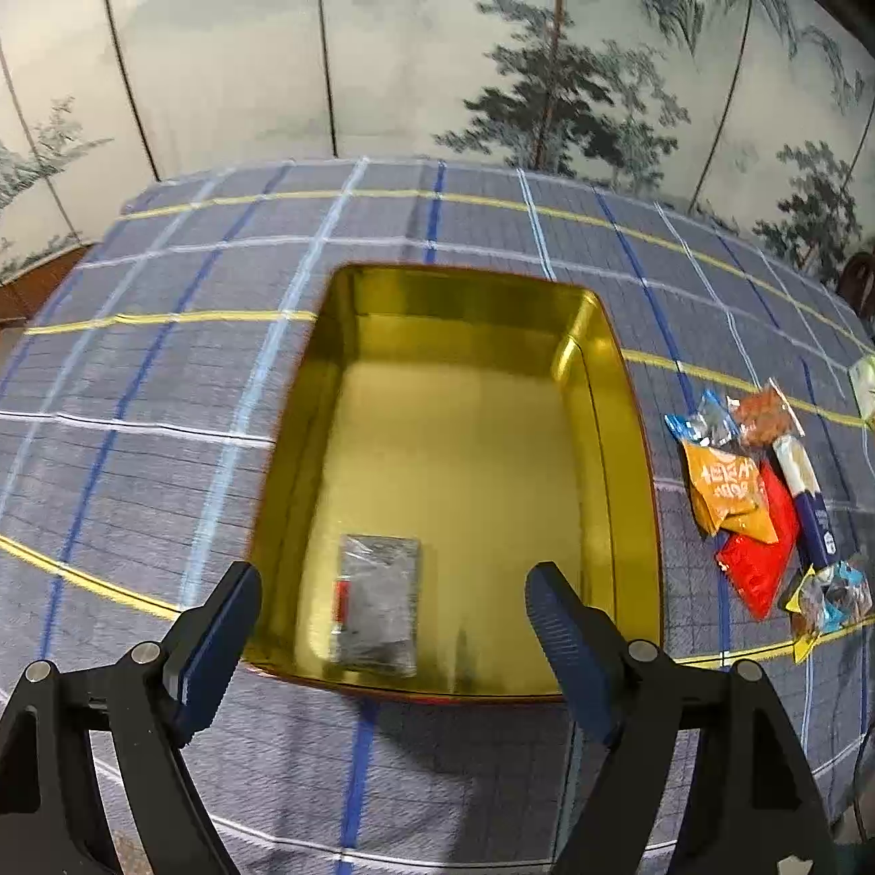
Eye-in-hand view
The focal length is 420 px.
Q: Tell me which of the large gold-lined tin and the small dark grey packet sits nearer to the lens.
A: the small dark grey packet
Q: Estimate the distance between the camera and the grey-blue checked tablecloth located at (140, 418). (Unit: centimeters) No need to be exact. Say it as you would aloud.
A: twenty-five centimetres
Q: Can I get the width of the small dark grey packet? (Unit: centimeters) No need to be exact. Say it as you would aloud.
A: four centimetres
